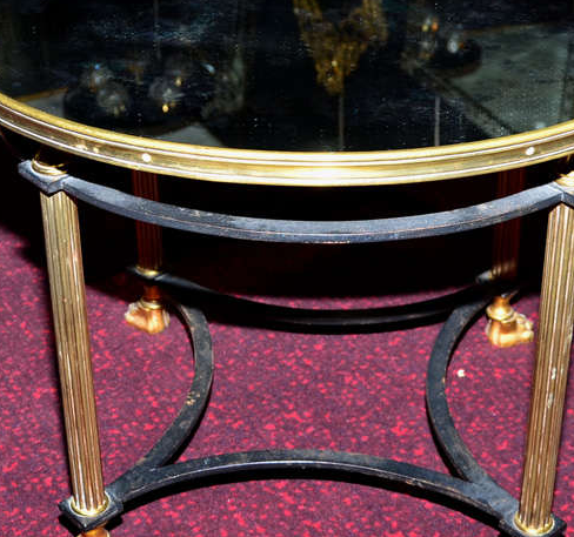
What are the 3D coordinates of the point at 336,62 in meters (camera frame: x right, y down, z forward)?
(0.06, -0.24, 1.51)

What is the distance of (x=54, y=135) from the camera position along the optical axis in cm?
138

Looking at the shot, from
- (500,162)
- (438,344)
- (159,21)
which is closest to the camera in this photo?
(500,162)

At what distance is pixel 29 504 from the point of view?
1940 mm

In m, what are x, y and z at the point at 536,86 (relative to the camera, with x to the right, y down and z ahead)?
(0.28, -0.20, 1.45)

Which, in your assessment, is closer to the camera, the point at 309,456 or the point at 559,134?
the point at 559,134

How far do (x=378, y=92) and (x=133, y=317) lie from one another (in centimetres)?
98

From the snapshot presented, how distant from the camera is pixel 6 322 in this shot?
2.31 metres

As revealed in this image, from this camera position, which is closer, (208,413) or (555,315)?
(555,315)

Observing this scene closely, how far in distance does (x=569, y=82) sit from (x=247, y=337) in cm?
98

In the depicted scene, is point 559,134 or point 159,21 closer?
point 559,134

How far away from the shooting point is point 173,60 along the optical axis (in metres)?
1.52

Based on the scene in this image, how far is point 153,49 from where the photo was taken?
1545 millimetres

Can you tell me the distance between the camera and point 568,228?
150 cm

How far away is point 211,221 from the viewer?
1.40 metres

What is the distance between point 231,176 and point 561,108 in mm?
366

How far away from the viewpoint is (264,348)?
226 cm

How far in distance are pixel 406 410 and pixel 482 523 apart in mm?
274

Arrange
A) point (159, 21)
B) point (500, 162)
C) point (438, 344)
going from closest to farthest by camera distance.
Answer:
point (500, 162) → point (159, 21) → point (438, 344)

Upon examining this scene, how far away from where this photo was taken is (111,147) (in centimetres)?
135

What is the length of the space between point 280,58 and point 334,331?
839 mm

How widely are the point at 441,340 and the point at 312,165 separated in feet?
2.69

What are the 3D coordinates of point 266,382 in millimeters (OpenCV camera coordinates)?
(-34, 188, 2181)
